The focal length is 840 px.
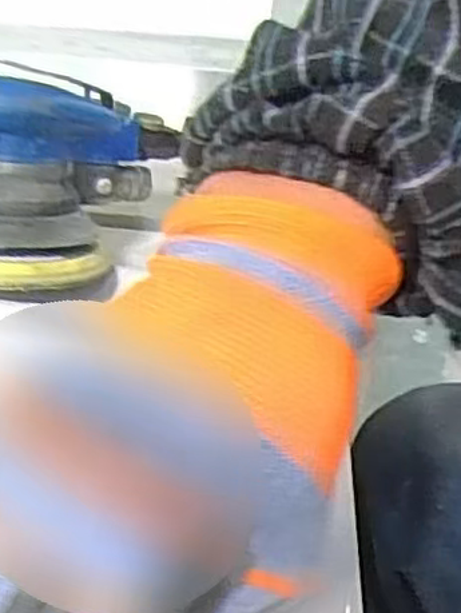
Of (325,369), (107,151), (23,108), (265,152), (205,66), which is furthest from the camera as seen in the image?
(205,66)

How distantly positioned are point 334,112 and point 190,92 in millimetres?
687

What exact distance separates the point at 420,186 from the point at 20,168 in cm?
26.2

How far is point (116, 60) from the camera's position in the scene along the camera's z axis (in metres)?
0.862

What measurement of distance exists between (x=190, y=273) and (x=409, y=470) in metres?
0.273

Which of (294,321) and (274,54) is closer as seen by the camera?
(294,321)

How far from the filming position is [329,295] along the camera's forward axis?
221 millimetres

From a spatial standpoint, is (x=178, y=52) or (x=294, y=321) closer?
(x=294, y=321)

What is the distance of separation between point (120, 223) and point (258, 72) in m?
0.291

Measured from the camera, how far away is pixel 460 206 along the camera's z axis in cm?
22.0

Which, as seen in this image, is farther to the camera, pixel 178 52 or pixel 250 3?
pixel 250 3

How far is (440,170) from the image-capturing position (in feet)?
0.714

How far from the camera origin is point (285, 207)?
0.739 feet

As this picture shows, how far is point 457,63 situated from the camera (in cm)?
24.3

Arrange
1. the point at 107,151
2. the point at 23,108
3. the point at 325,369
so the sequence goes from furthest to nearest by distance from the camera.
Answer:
the point at 107,151
the point at 23,108
the point at 325,369

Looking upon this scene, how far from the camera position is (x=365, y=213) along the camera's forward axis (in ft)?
0.754

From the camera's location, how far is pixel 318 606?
0.850 feet

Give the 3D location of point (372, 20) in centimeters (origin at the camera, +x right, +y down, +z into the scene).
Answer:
(3.9, -7.9, 24.6)

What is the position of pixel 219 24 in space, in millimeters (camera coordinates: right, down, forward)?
(-19, -478, 1502)

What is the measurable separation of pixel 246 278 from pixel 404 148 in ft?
0.165

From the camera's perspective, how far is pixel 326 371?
8.42 inches

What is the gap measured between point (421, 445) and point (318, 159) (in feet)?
0.875

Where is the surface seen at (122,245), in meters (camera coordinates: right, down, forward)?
(-0.066, -0.037, 0.518)
